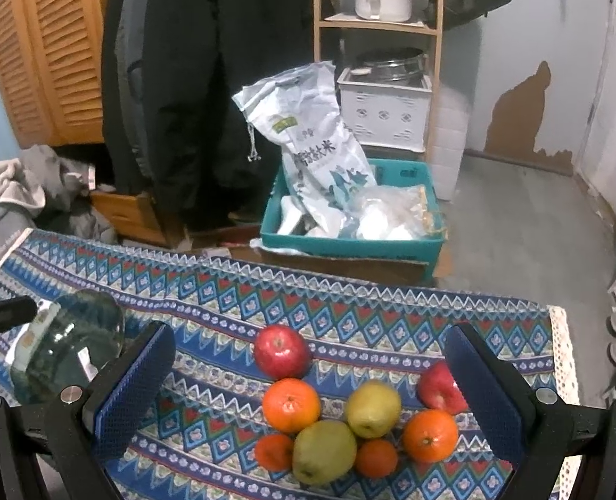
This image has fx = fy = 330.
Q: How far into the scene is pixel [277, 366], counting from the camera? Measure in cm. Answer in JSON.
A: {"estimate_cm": 37.2}
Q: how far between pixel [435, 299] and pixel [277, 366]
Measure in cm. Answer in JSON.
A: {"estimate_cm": 24.4}
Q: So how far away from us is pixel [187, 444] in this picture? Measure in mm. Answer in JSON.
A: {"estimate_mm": 329}
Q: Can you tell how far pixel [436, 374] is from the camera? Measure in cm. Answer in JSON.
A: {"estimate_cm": 33.8}
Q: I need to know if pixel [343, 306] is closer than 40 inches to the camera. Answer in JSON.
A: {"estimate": true}
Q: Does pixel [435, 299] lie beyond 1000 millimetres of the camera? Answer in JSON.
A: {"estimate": false}
